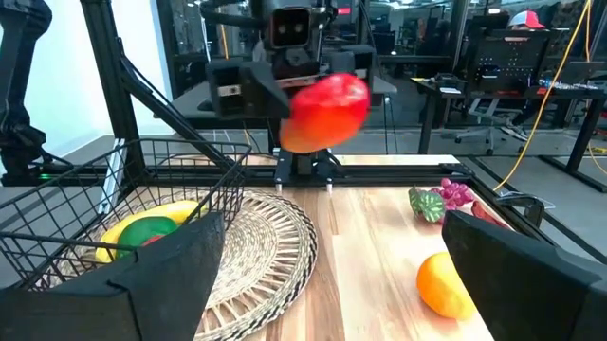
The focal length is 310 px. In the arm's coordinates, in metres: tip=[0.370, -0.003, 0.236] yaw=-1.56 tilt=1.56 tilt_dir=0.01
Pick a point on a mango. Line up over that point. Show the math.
Mango: pixel (323, 112)
Spot straight below the gripper: below the picture
Offset right in the picture ≈ 0.001 m
Offset up in the picture ≈ 0.169 m
Picture right, in the arm's axes = (cos(yaw), sin(yaw)) = (cos(-1.56), sin(-1.56)) = (0.011, -1.000)
Picture up, in the arm's axes = (-sin(yaw), cos(yaw)) = (1.000, 0.011)
Move = offset right * picture right + offset up * picture up = 0.001 * (0.011, -1.000) + 0.169 * (1.000, 0.011) = (0.169, 0.001) m
Target = tip + move = (0.370, -0.003) + (0.169, 0.001) = (0.539, -0.002) m
Length of the move = sqrt(0.169^2 + 0.001^2) = 0.169 m
Already lined up (within 0.02 m)? 0.169 >= 0.02, so no
